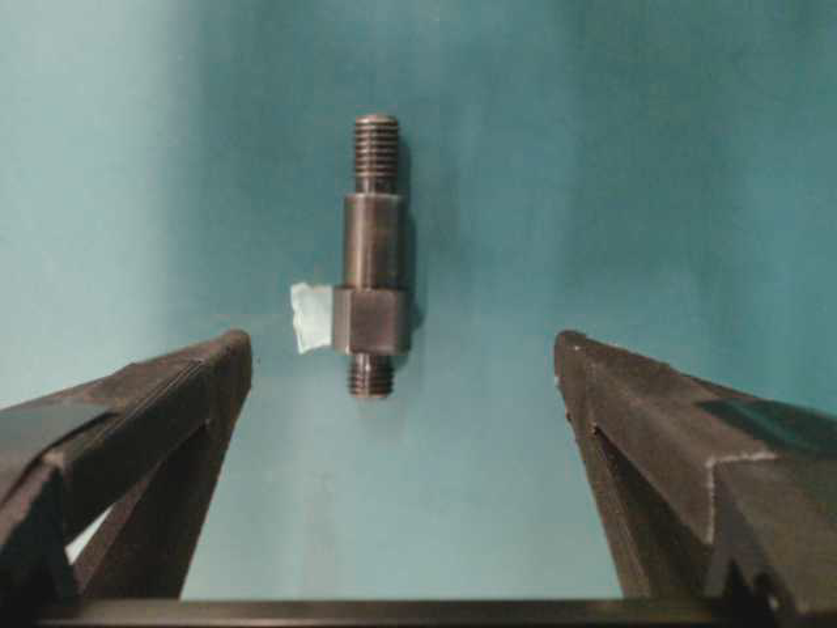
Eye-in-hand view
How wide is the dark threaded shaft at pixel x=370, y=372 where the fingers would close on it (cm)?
1.0 cm

